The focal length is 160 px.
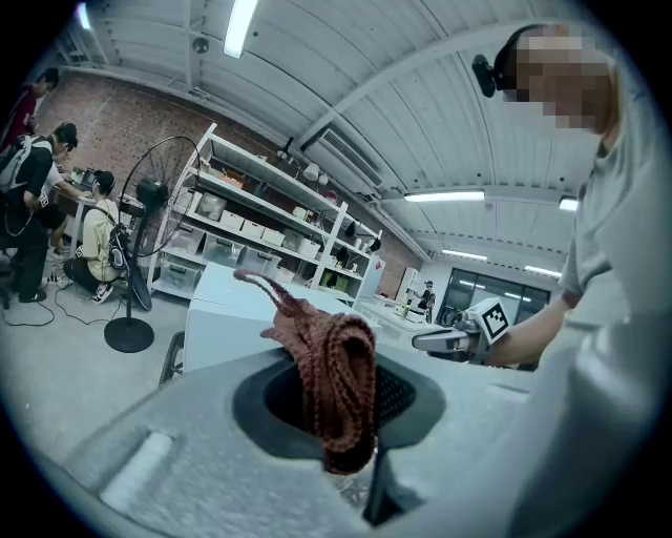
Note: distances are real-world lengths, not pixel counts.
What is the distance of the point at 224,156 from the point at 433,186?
3.21m

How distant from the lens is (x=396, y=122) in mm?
1473

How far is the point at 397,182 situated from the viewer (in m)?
2.62

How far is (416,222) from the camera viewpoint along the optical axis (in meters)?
4.00

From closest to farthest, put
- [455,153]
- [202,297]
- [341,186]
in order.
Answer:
1. [202,297]
2. [455,153]
3. [341,186]

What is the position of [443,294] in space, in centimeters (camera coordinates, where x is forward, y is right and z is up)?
(512.5, 394.1, -110.3)

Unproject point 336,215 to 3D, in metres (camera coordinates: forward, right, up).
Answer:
(2.596, 0.007, 0.821)

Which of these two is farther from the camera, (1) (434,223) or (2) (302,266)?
(1) (434,223)

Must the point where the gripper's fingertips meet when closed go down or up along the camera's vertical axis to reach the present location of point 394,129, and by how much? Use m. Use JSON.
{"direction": "up", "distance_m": 1.784}

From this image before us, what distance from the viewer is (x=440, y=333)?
0.28m

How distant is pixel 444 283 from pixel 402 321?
511.4cm

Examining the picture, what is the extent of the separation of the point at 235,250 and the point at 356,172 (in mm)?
2168

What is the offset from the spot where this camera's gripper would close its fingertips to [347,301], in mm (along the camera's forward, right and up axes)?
(2947, 206, -659)

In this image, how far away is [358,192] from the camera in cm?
313.1

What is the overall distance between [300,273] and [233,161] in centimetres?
200.6

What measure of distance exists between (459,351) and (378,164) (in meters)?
2.90

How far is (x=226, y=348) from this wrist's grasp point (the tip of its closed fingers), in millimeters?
211

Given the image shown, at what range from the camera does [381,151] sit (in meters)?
2.09

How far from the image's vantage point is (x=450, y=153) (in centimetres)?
155.7

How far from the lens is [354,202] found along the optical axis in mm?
3321

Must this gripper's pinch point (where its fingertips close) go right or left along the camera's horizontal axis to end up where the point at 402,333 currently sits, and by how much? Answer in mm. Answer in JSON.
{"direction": "right", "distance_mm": 554}

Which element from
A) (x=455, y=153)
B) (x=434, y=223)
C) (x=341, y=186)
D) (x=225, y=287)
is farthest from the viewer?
(x=434, y=223)

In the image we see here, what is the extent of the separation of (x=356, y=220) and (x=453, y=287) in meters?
4.95

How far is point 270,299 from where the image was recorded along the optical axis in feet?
1.05

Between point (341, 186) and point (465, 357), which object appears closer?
point (465, 357)

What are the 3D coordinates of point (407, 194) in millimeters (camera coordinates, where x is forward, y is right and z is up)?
(2363, 1182, 1152)

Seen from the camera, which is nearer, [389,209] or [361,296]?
[361,296]
